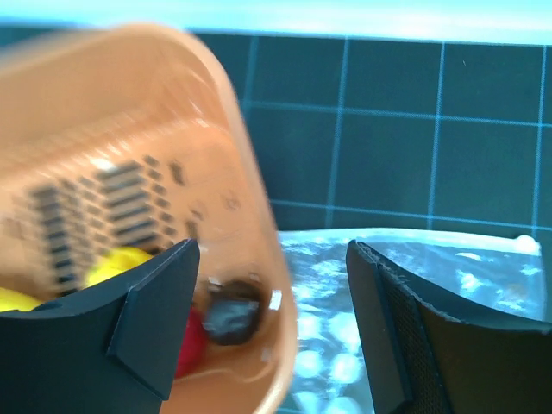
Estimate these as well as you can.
Tell me the distance from the viewpoint to the spot at pixel [203, 67]. Answer in meters.
0.245m
Which is nearer to us in this shot, the spot at pixel [25, 32] or the spot at pixel [36, 124]?
the spot at pixel [36, 124]
Find how much deeper the spot at pixel [403, 146] is than the spot at pixel [481, 391] in this image. Answer in meters.
0.300m
How much distance separates the camera from the spot at pixel [8, 285]? Answer in meters.
0.355m
Depth reading at the spot at pixel [442, 148]? Answer in meters.
0.354m
